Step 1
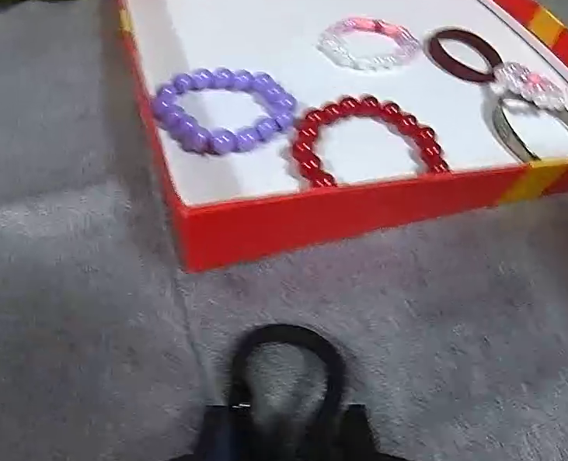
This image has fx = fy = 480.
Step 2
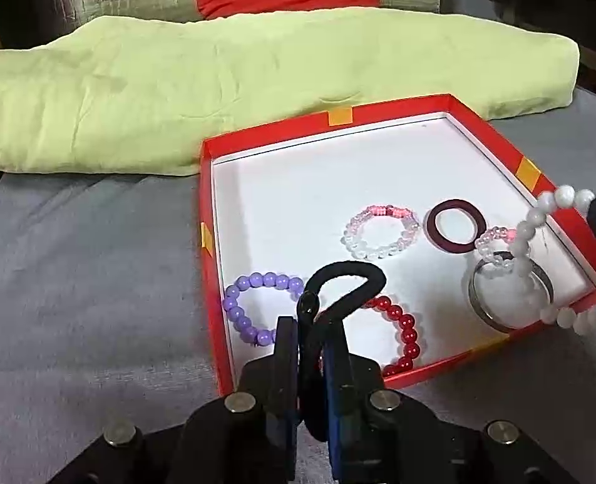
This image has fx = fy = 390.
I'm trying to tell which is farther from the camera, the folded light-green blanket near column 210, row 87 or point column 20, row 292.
folded light-green blanket near column 210, row 87
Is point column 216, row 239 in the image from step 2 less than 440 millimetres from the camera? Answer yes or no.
Yes.
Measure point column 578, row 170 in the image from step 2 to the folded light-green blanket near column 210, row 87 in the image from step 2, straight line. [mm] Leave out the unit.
393
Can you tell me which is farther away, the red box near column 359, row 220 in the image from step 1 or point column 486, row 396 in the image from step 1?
red box near column 359, row 220 in the image from step 1
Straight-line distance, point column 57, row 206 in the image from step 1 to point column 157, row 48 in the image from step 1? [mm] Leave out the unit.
108
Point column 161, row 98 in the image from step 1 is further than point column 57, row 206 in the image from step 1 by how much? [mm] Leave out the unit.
26
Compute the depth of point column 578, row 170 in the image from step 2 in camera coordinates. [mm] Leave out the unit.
326
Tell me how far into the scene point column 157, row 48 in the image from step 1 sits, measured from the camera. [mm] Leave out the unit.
230
